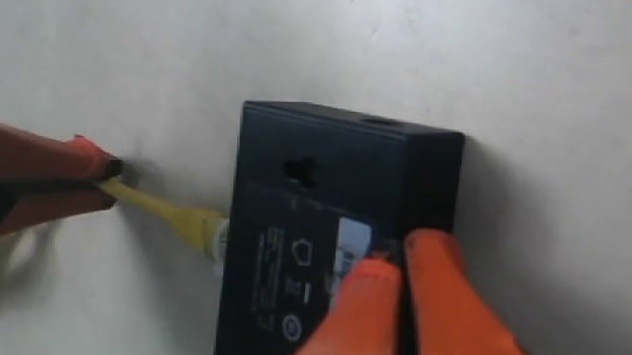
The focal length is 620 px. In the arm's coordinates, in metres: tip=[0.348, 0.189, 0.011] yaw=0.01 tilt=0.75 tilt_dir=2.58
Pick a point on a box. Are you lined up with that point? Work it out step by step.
Box: pixel (269, 283)
Where the gripper would land if lowered vertically: (487, 266)
Error right in the picture ~ -0.036 m
Error up in the picture ~ -0.004 m
Picture right, in the arm's axes = (cos(yaw), sin(yaw)) = (cos(0.01), sin(0.01)) = (1.000, 0.010)
Picture up, in the arm's axes = (-sin(yaw), cos(yaw)) = (-0.010, 1.000)
Move = error right * picture right + error up * picture up = -0.036 * (1.000, 0.010) + (-0.004) * (-0.010, 1.000) = (-0.036, -0.004) m
New position = tip + move = (0.348, 0.189) + (-0.036, -0.004) = (0.312, 0.185) m
Length of the move = sqrt((-0.036)**2 + (-0.004)**2) = 0.036 m
Lined up (within 0.02 m)? 0.036 >= 0.02, so no
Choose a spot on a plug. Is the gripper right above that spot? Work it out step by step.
Plug: pixel (215, 239)
Where the gripper would land if lowered vertically: (487, 266)
Error right in the picture ~ -0.077 m
Error up in the picture ~ 0.000 m
Picture right, in the arm's axes = (cos(yaw), sin(yaw)) = (cos(0.01), sin(0.01)) = (1.000, 0.010)
Picture up, in the arm's axes = (-sin(yaw), cos(yaw)) = (-0.010, 1.000)
Move = error right * picture right + error up * picture up = -0.077 * (1.000, 0.010) + 0.000 * (-0.010, 1.000) = (-0.077, -0.001) m
New position = tip + move = (0.348, 0.189) + (-0.077, -0.001) = (0.271, 0.188) m
Length of the move = sqrt((-0.077)**2 + (-0.001)**2) = 0.077 m
Lined up (within 0.02 m)? 0.077 >= 0.02, so no
